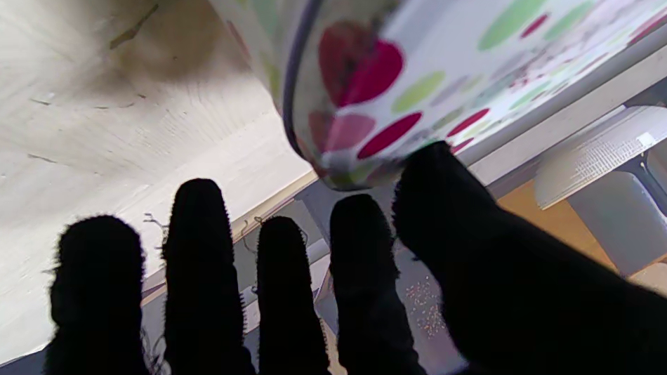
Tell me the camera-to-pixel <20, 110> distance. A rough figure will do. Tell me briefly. It's roughly 11 cm from the lens.
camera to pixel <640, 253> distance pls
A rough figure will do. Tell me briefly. 37 cm or so.
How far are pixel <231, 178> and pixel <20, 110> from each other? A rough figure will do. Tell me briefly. Approximately 19 cm.
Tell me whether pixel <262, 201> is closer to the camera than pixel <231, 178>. No
